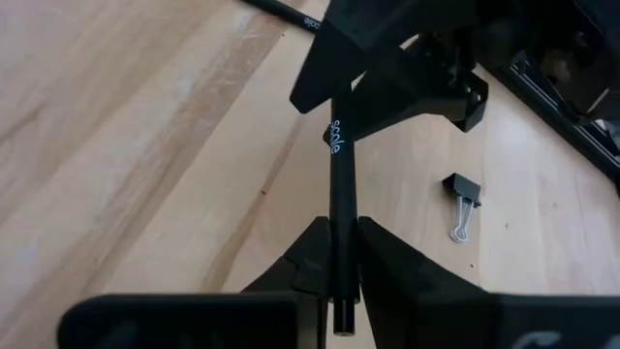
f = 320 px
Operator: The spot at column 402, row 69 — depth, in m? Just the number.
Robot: 0.166
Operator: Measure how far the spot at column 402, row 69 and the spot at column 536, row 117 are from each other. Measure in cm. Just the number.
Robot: 38.1
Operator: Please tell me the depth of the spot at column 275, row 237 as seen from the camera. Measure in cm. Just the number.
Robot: 18.3
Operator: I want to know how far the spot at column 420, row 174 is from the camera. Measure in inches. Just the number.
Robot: 10.6
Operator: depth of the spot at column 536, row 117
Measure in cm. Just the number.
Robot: 43.7
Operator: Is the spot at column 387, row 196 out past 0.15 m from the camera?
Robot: yes
